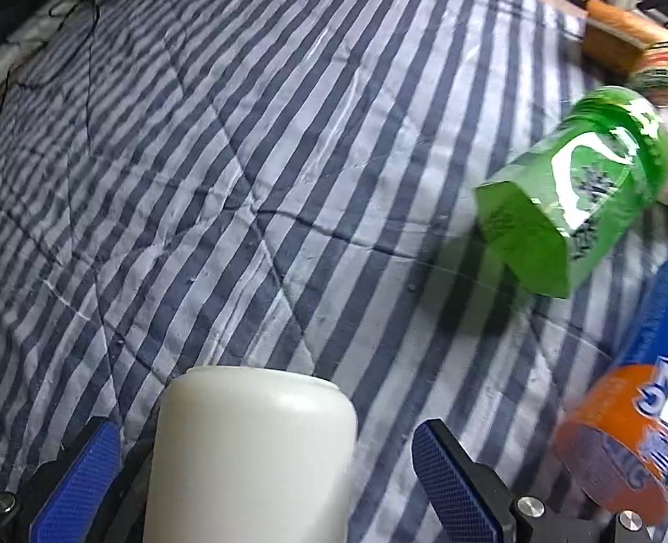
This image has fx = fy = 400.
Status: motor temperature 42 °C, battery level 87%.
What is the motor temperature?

The motor temperature is 42 °C.

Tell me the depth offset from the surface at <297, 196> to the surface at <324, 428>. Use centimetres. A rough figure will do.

-10 centimetres

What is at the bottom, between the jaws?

A cream-white cylindrical object, like an upside-down cup.

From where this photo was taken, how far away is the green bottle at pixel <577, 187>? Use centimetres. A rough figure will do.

14 centimetres

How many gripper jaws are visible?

Two gripper jaws are visible.

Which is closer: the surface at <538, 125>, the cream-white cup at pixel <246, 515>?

the cream-white cup at pixel <246, 515>

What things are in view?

A cream-white cylindrical object, a shiny green container, a blue and orange container, some partly visible items at the top right, a dark cable, gripper jaws and a striped cloth.

